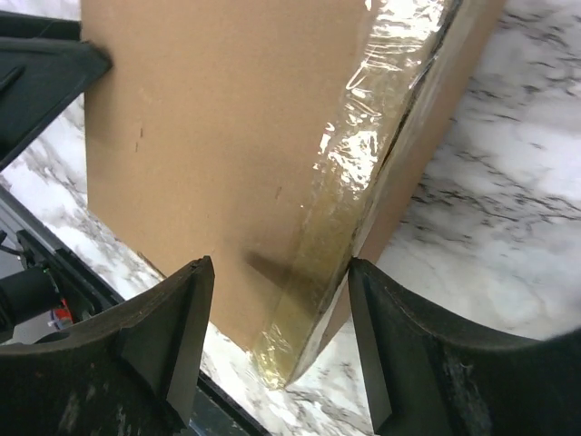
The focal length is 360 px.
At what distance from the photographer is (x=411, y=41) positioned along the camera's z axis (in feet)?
0.314

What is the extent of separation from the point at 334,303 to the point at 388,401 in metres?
0.060

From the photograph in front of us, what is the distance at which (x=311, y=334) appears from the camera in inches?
5.81

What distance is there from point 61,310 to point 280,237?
1.567ft

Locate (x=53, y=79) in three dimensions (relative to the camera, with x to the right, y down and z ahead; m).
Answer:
(-0.118, -0.070, 0.173)

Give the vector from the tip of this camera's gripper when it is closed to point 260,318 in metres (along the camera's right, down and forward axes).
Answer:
(-0.009, 0.025, 0.013)

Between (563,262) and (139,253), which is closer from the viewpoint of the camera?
(563,262)

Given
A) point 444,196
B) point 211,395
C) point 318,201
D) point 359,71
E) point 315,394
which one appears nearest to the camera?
point 359,71

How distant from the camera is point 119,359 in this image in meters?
0.070

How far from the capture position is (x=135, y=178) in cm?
19.8

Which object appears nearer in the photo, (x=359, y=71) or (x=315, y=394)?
(x=359, y=71)

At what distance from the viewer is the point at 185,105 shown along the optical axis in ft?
0.517

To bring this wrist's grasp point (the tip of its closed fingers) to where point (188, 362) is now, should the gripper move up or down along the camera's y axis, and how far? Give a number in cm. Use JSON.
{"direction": "down", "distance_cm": 2.6}

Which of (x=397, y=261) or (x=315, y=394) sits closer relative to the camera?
(x=397, y=261)

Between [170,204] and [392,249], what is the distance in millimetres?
120

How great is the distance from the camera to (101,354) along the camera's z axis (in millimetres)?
64

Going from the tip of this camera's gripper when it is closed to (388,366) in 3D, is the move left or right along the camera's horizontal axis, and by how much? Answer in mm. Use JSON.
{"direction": "right", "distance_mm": 30}

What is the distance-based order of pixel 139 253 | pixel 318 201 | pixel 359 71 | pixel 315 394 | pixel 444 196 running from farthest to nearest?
pixel 315 394
pixel 139 253
pixel 444 196
pixel 318 201
pixel 359 71

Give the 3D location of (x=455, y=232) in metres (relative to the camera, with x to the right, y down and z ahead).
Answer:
(0.077, 0.005, 0.169)

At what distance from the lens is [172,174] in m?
0.176

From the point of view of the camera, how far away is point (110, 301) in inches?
15.99

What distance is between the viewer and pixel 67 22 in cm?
19.8

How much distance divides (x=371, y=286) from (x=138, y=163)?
0.145 metres

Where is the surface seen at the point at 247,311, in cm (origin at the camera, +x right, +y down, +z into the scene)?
(-2.2, 4.2, 16.7)

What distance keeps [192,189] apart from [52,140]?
0.302m

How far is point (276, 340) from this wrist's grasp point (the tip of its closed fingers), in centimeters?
3.5

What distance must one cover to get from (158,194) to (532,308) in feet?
0.624
